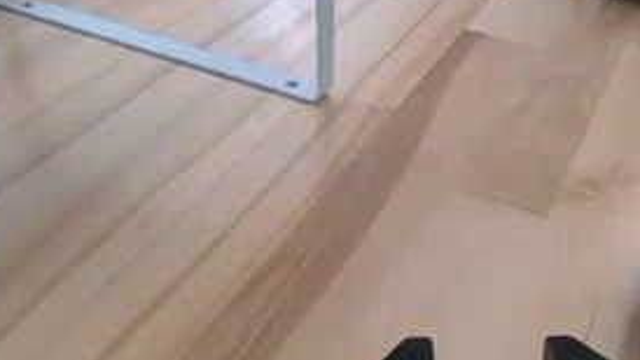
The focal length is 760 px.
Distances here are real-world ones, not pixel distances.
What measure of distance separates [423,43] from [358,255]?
188mm

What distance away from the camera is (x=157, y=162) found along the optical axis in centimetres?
35.1

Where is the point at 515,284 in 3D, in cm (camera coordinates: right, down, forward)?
(7.7, 4.1, 28.8)

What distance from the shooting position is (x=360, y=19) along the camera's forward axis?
0.467m

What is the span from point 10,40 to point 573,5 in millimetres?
339

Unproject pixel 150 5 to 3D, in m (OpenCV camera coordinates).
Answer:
(-0.098, -0.102, 0.476)

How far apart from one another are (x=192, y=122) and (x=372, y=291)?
13.9cm

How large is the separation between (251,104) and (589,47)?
0.208m

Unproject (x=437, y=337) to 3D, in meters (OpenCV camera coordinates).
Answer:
(0.043, 0.057, 0.266)

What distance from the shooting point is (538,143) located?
1.202 feet

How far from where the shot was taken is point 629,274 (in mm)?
291

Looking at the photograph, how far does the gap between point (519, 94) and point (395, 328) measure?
184 mm

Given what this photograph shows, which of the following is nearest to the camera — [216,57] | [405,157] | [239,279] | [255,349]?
[255,349]

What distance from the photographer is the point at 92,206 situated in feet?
1.066

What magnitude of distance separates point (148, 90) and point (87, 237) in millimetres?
113

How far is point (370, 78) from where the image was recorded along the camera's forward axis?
1.356 ft

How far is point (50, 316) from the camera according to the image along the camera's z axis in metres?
0.277

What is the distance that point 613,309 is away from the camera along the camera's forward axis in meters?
0.276

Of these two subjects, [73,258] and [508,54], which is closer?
[73,258]

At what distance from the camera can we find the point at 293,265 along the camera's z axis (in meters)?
0.297

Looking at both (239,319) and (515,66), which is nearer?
(239,319)

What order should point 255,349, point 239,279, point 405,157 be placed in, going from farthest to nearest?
point 405,157 → point 239,279 → point 255,349

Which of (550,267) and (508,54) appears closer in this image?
(550,267)
